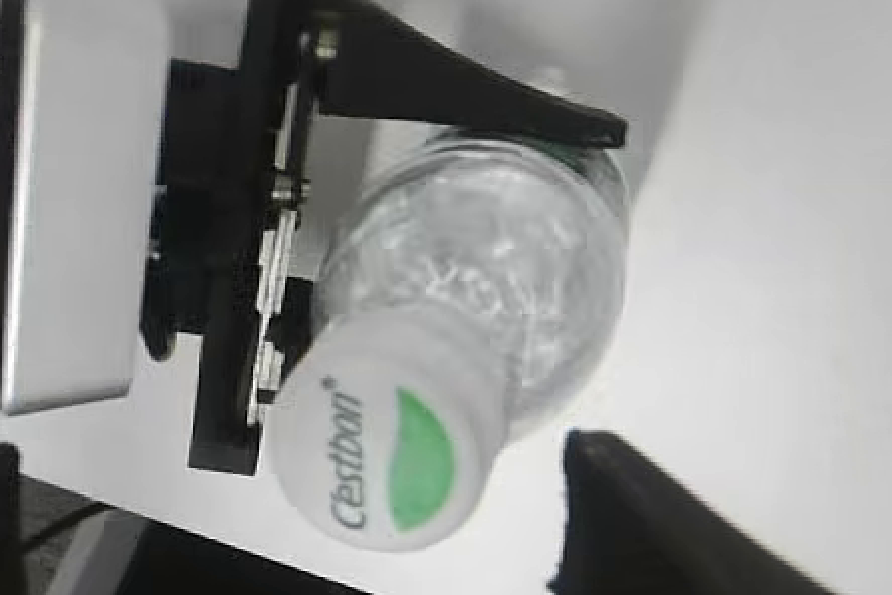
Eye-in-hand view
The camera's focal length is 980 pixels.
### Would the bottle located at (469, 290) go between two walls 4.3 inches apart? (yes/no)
Yes.

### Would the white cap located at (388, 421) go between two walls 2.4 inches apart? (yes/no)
Yes.

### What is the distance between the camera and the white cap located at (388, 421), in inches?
5.3 inches.

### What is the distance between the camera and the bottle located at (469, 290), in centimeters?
17.6 centimeters.

